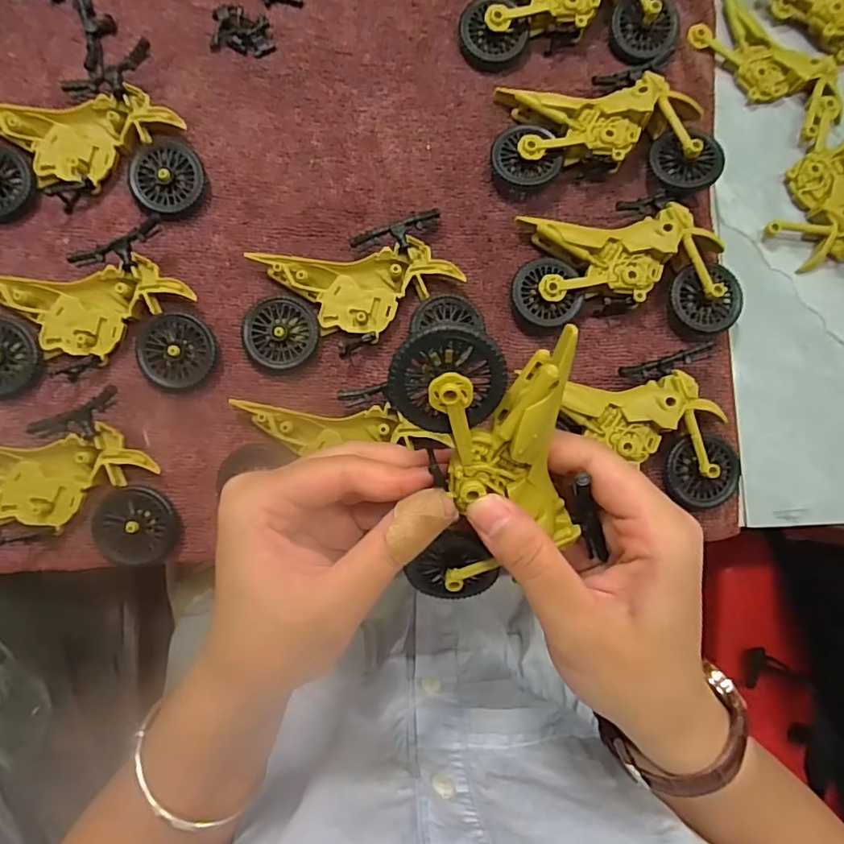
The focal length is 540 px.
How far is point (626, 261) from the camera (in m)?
0.269
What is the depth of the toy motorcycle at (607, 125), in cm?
28.6
